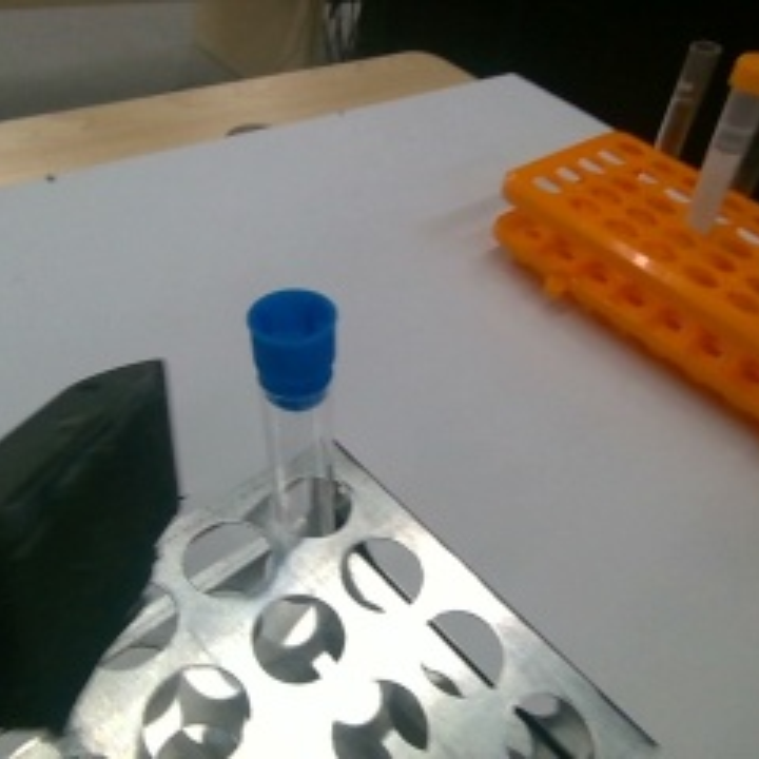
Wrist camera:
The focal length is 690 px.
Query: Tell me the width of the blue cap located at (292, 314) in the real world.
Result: ~1.4 centimeters
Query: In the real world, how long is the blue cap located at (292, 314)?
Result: ~2.3 centimeters
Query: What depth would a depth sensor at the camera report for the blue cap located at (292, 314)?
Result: ~12.9 centimeters
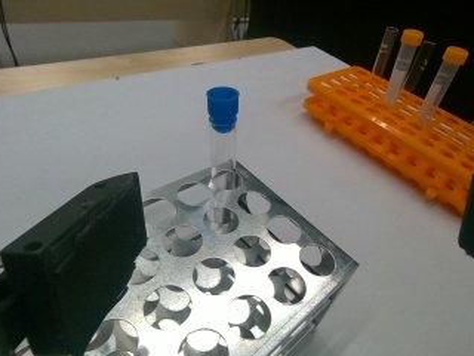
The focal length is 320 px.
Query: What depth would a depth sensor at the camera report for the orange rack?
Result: ~32.6 centimeters
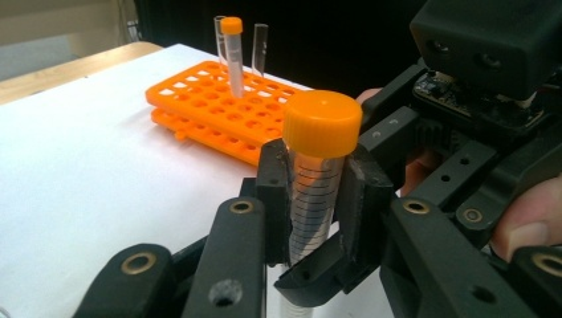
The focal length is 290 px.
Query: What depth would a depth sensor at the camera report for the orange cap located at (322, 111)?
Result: ~8.0 centimeters
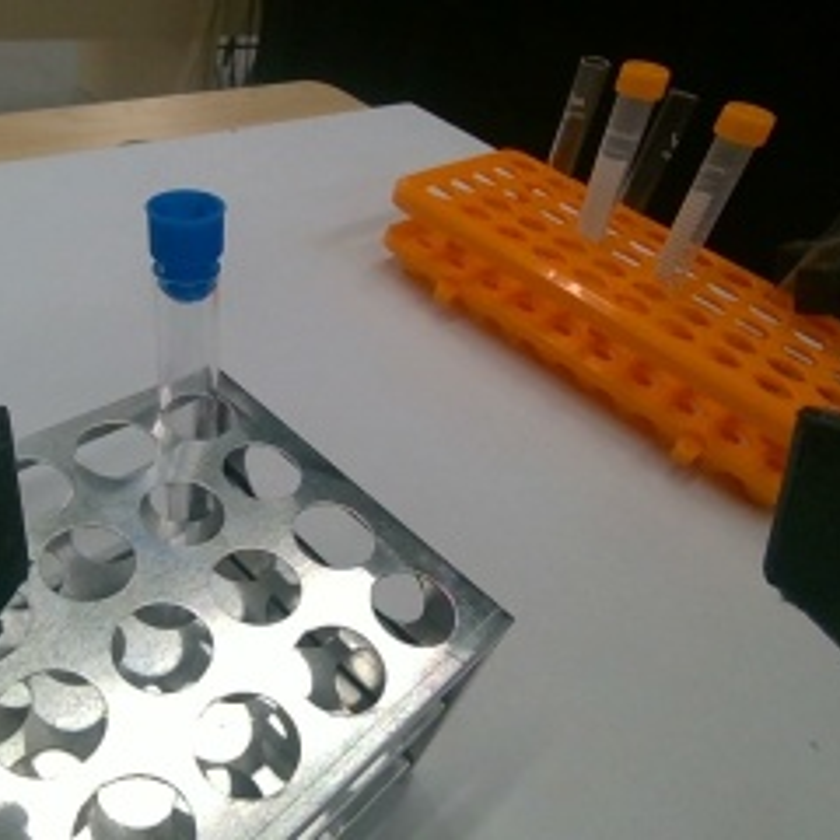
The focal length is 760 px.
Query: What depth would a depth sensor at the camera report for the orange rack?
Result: ~32.1 centimeters
